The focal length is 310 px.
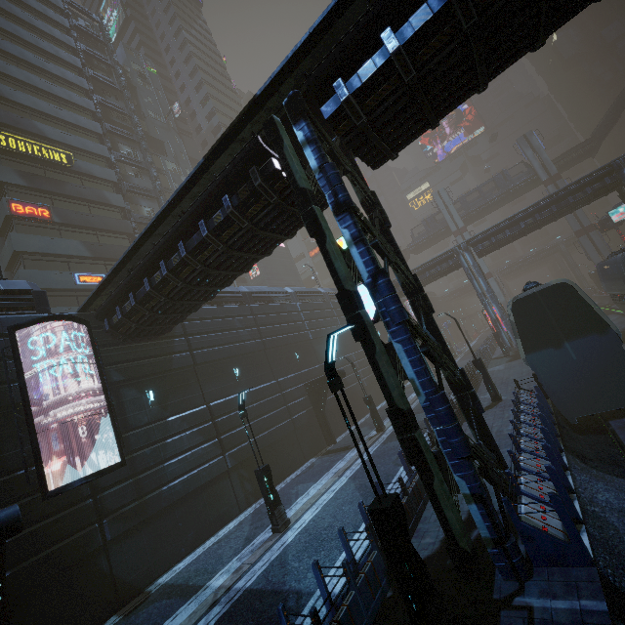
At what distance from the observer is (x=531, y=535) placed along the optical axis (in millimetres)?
6148

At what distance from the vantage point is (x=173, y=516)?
14094 millimetres

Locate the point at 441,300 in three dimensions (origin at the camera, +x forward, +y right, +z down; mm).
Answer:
(79250, 32814, -3096)

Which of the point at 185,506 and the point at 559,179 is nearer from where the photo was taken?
the point at 185,506

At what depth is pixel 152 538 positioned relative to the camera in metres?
13.2

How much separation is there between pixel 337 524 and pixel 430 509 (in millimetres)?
3415

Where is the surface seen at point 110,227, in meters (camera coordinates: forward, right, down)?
(28.56, -18.43, -7.81)

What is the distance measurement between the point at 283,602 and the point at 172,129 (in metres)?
55.6

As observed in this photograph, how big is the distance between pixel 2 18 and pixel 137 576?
155 feet

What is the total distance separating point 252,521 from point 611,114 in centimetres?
6618

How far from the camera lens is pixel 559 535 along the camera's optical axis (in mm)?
6148

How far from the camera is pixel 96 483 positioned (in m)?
12.4

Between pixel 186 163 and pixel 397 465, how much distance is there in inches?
1888

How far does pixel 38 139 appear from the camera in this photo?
27312 millimetres

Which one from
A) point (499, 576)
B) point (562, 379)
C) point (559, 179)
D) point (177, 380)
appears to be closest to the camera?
point (499, 576)

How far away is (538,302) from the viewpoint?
38.6ft

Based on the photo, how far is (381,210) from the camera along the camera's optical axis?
9.76 meters

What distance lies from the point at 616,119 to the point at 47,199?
7150 cm

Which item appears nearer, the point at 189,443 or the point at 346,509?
the point at 346,509

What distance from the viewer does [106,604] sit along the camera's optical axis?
11305 millimetres

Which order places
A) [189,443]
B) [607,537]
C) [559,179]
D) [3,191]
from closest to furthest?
[607,537], [189,443], [3,191], [559,179]

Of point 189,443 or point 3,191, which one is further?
point 3,191

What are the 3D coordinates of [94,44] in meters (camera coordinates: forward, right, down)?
(41.66, -29.09, -35.73)
